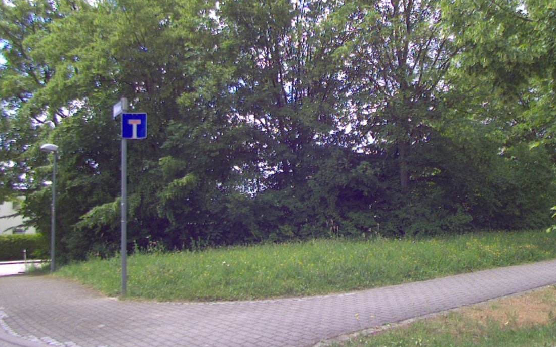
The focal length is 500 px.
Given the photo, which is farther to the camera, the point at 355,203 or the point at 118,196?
the point at 355,203

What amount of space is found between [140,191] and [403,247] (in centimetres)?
903

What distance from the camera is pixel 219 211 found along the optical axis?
16.7m

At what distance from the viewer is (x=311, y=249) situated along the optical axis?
1068 centimetres

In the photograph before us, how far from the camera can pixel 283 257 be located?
30.1ft

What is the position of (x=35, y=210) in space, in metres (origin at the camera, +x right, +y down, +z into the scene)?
(-10.00, 1.50, 20.90)

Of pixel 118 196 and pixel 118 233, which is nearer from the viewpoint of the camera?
pixel 118 196

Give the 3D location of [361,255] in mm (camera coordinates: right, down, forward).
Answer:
(1520, 1430, 8950)

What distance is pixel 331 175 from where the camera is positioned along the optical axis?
1618 centimetres

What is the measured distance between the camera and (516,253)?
1071 centimetres

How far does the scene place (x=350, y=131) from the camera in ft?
75.6

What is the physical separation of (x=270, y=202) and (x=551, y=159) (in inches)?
422

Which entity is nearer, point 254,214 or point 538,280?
point 538,280

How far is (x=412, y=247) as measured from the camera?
1052 cm

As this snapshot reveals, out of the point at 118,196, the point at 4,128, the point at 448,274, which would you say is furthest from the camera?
the point at 4,128

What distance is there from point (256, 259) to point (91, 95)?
35.5 feet

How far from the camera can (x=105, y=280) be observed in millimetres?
9437

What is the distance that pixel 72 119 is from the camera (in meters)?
17.3

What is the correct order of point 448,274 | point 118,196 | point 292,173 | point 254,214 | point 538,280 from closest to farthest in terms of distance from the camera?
point 538,280, point 448,274, point 118,196, point 254,214, point 292,173

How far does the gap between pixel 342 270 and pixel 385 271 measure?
2.50 feet

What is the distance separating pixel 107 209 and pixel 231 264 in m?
8.01

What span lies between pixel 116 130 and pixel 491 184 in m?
13.1

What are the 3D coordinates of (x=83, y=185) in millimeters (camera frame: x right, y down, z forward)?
(-6514, 383, 17003)
